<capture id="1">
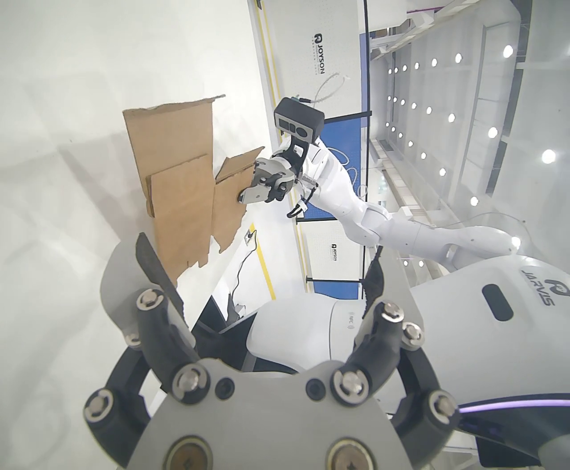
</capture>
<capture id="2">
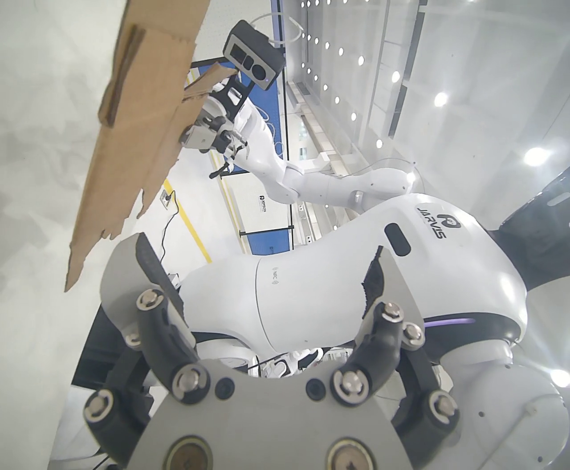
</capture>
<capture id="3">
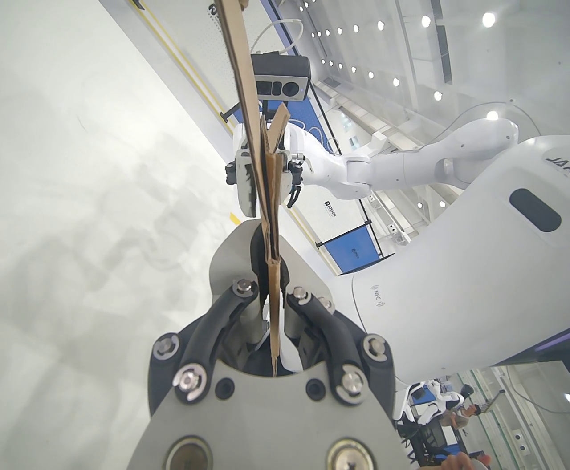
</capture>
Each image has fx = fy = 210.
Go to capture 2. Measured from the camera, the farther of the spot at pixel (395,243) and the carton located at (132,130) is the spot at pixel (395,243).
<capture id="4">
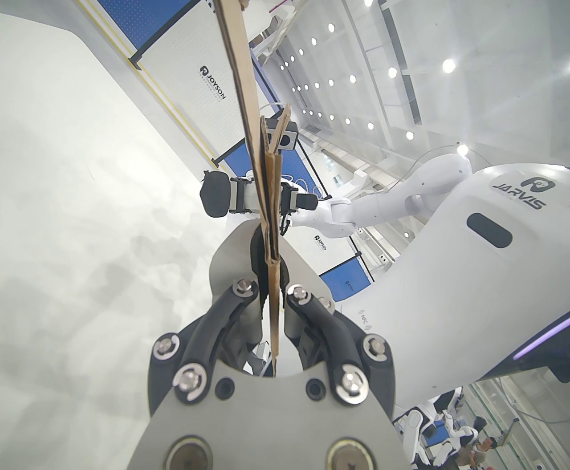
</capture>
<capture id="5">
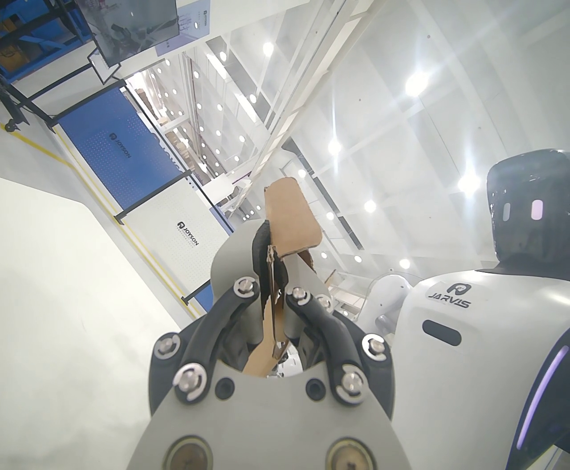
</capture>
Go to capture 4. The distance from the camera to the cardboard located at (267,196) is 0.3 feet.
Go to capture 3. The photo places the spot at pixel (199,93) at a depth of 8.2 feet.
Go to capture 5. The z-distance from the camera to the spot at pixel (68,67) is 6.7 feet.
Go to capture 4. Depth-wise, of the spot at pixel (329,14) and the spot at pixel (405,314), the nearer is the spot at pixel (405,314).
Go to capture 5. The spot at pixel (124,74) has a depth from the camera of 8.7 feet.
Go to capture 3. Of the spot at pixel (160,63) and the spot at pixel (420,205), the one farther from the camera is the spot at pixel (420,205).
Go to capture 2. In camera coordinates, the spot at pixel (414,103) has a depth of 14.0 feet.
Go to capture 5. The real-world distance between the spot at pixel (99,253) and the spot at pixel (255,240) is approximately 1.9 feet.
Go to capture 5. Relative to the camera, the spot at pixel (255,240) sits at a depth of 0.4 feet.
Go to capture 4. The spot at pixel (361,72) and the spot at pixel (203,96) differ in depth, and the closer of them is the spot at pixel (203,96).
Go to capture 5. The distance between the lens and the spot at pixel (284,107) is 14.3 feet.
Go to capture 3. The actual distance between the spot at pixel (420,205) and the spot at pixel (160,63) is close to 20.1 feet.
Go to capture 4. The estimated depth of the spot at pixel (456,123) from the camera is 12.9 feet.
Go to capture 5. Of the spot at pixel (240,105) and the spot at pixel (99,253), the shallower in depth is the spot at pixel (99,253).
